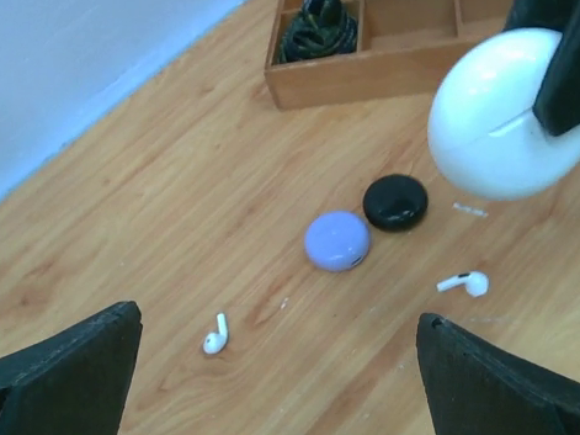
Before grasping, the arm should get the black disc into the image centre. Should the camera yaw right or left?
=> Right
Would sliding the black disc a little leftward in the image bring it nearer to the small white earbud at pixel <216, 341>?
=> Yes
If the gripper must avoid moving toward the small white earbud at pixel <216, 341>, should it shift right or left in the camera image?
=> Right
